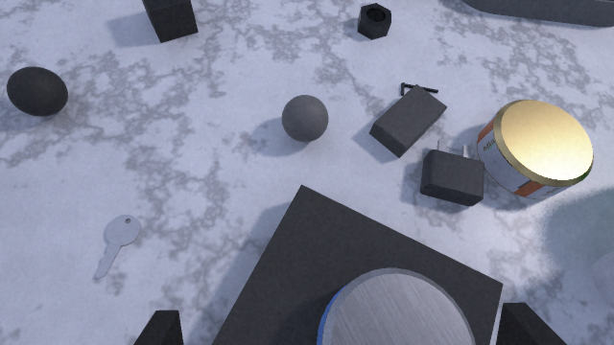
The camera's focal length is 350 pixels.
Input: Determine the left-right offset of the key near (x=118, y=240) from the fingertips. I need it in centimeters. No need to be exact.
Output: left: 15
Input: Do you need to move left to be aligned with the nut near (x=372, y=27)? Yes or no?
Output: No.
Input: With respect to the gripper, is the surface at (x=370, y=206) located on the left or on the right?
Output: right
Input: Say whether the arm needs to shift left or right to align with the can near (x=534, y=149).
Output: right
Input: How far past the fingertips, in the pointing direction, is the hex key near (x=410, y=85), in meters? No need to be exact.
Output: 0.26
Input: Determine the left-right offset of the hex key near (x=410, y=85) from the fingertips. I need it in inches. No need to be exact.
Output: right: 4
